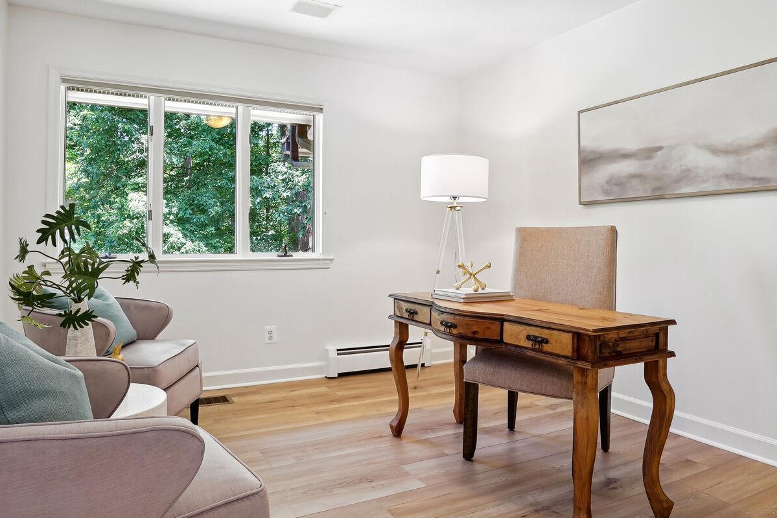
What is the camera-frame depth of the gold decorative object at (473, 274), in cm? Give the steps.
Edge pixels: (457, 265), (491, 265)
True span across the line of sight ≈ 18.0 cm
Span in the image = 491 − 457 = 34 px
Focal length ≈ 500 px
Distance = focal length × true span ÷ span in the image = 500 × 18.0 ÷ 34 = 264.7 cm
